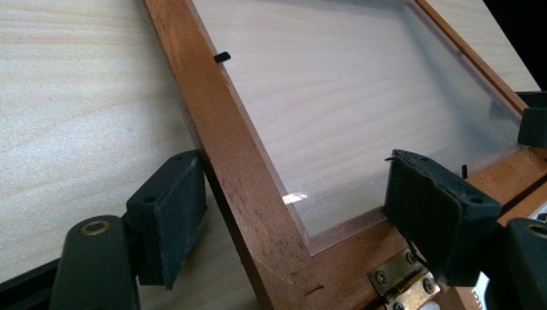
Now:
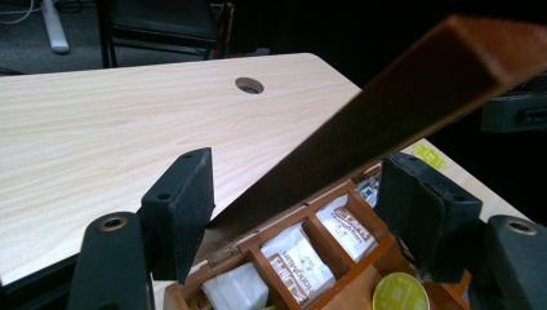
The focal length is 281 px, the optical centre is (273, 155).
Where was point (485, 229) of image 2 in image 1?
on the gripper
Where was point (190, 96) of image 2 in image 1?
out of view
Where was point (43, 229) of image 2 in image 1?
[5, 95]
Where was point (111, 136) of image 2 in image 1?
out of view
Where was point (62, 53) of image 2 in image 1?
out of view
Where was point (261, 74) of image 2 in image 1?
out of view
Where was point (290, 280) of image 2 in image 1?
out of view
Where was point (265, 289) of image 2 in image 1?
out of view
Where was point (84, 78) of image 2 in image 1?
out of view
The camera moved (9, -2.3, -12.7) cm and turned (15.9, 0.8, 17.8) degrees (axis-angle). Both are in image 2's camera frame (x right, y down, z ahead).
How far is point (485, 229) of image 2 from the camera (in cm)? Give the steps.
In image 1: it moves with the camera, so can't triangulate
Depth by eye ~ 6.4 cm
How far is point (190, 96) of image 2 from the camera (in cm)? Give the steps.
In image 1: out of view, so can't triangulate
Depth by eye ~ 40.1 cm
